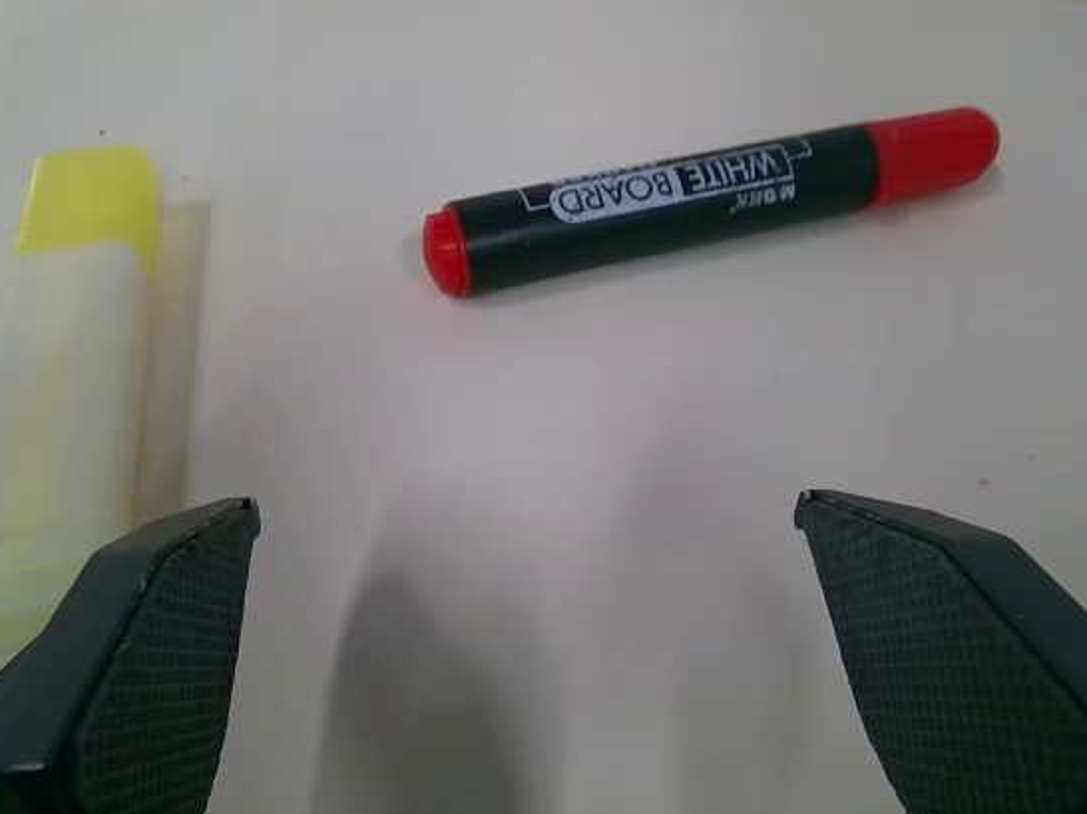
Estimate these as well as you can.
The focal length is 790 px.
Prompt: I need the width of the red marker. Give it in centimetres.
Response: 1.7

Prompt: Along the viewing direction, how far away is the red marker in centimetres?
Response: 15.1

